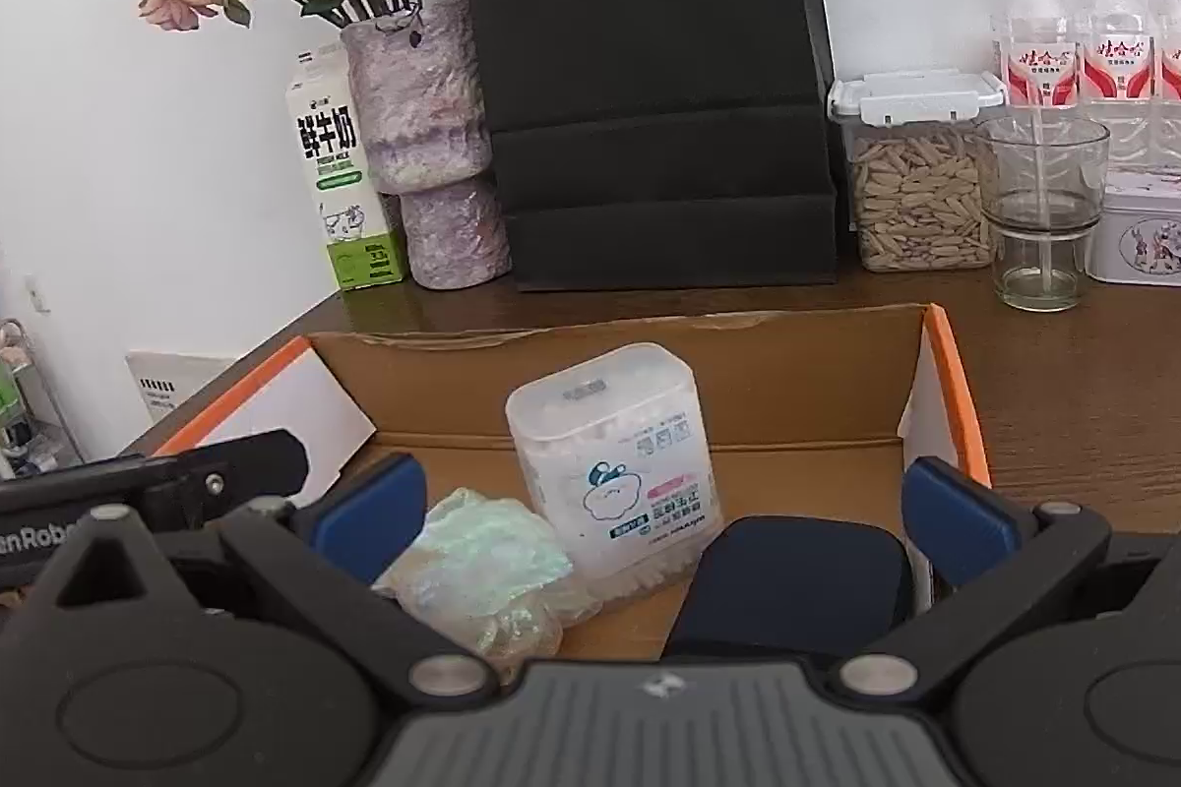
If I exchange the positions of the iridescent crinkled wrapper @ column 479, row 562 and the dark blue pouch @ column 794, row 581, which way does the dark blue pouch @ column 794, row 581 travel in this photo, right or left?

left

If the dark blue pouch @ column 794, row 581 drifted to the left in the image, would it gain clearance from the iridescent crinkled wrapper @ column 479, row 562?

no

